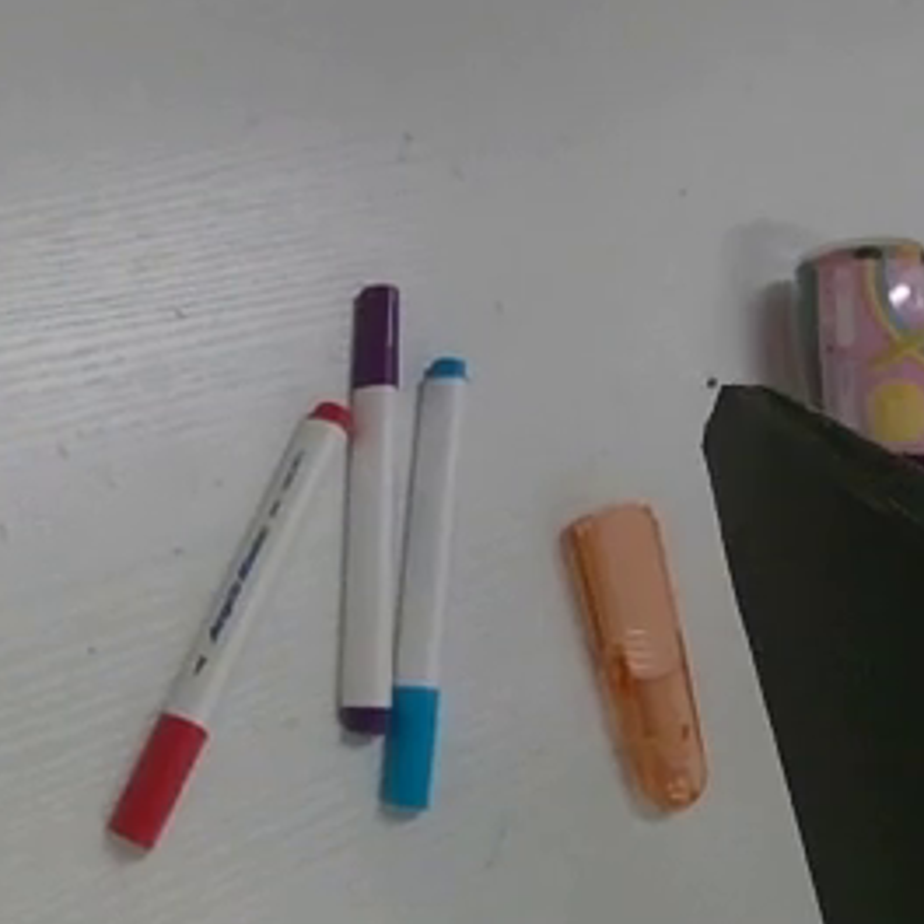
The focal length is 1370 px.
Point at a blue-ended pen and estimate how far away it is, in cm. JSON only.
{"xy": [407, 761], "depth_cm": 35.5}
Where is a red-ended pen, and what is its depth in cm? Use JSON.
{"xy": [323, 435], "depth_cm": 37.2}
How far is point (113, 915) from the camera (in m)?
0.32
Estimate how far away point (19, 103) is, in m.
0.37
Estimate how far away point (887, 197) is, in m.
0.50
